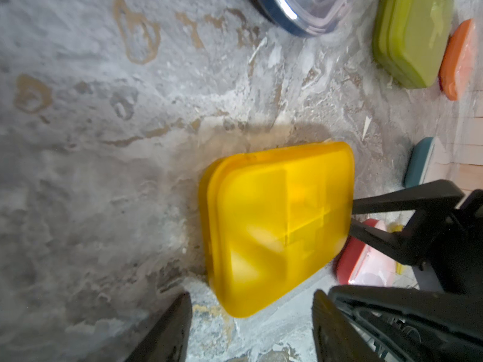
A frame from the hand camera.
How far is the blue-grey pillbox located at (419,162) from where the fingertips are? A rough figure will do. About 26 cm.
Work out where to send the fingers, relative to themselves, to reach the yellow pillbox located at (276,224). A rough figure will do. To get to the yellow pillbox located at (276,224): 1 cm right, 3 cm up and 1 cm forward.
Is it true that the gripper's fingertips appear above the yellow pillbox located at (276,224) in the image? No.
